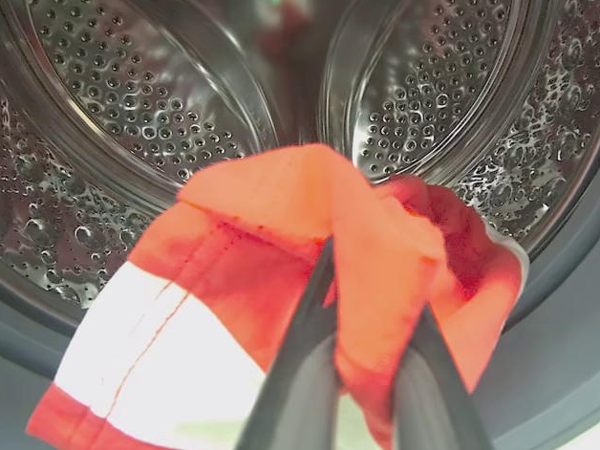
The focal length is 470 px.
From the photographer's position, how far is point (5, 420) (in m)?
0.19

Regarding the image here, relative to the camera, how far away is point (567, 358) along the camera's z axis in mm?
156

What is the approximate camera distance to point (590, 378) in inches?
5.79

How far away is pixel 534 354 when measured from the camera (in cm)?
16.8

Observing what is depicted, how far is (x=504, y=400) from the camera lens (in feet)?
0.57

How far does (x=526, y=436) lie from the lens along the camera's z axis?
0.16 metres

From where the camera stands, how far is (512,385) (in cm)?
17.3

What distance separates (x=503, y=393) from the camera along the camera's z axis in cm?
17.5

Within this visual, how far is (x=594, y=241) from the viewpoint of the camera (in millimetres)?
149

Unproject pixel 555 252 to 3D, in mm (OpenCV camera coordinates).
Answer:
(98, 12, 168)
